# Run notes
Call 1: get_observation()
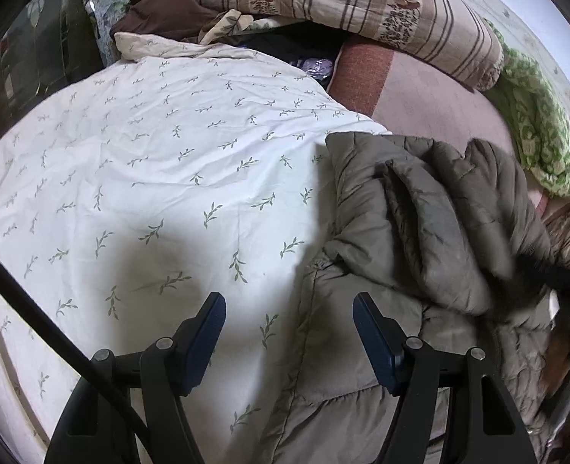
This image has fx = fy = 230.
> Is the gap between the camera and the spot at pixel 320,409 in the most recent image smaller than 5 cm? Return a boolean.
false
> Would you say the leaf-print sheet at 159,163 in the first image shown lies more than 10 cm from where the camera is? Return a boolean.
true
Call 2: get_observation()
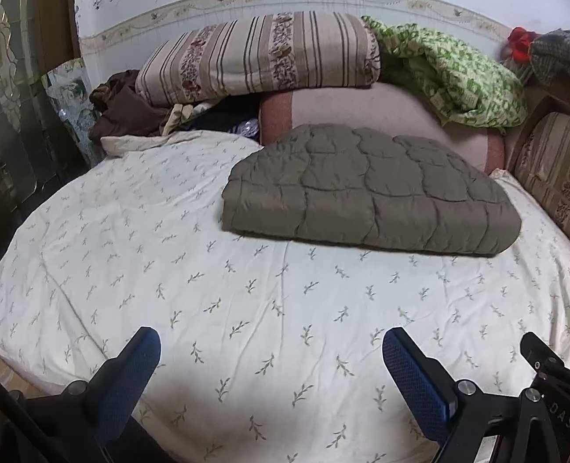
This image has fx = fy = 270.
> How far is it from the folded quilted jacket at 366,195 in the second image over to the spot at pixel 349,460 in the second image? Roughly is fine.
Best guess: 34 cm.
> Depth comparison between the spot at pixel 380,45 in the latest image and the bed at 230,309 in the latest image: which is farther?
The more distant is the spot at pixel 380,45 in the latest image.
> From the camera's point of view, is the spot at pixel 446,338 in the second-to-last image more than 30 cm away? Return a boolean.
false
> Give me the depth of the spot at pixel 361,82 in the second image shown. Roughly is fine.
Estimated at 70 cm.
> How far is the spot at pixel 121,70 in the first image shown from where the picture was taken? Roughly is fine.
Looks like 31 cm.
